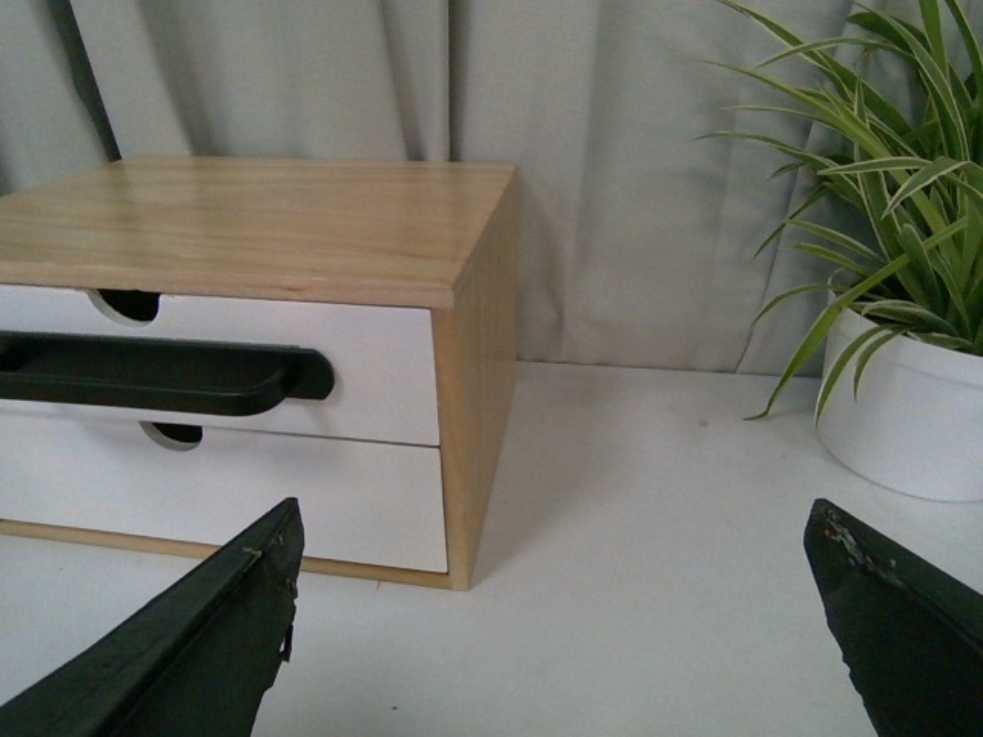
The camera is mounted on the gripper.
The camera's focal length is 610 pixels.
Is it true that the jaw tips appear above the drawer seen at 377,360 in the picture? no
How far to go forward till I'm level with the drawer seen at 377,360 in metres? 0.191 m
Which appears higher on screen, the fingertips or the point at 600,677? the fingertips
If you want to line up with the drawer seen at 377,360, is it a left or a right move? left
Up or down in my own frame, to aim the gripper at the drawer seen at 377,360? down
